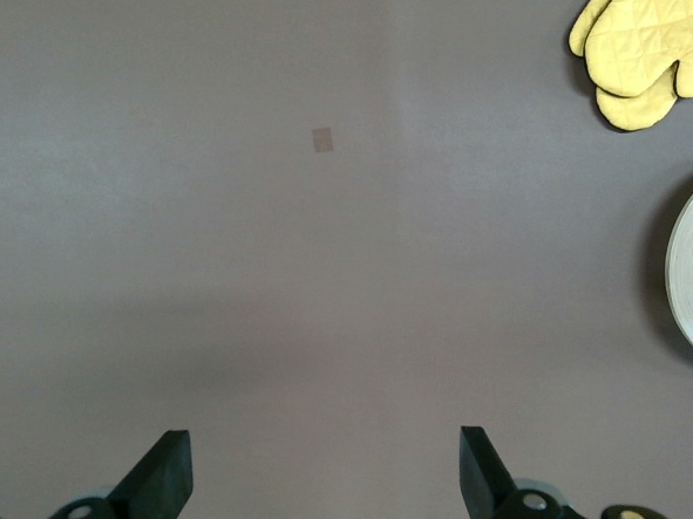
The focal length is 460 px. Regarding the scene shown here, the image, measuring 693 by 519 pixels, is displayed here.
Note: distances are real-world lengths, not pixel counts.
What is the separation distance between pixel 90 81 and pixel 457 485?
715 mm

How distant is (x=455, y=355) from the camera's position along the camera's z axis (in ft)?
1.975

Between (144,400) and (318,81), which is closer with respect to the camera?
(318,81)

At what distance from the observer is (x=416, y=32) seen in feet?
1.845

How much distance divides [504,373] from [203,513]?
458mm

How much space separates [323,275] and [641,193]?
42.9 centimetres

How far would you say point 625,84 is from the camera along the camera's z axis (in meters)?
0.535

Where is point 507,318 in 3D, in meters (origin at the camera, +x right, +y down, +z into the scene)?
(0.213, 0.078, 0.597)

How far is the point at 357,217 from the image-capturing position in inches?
23.00

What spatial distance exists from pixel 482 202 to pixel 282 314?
298 mm

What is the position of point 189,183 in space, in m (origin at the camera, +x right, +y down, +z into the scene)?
(-0.199, -0.096, 0.581)

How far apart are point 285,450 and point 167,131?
446 mm

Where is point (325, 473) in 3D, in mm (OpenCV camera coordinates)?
(-29, 295, 619)

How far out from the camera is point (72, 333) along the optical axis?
600mm

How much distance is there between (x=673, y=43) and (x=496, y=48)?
0.677 feet

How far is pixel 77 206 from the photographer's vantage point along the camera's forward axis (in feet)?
1.917

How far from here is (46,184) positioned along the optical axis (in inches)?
22.90

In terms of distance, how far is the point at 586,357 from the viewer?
0.602 meters

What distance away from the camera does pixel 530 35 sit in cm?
56.2

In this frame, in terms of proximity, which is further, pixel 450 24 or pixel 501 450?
pixel 501 450

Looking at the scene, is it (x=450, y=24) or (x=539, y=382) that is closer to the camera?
(x=450, y=24)
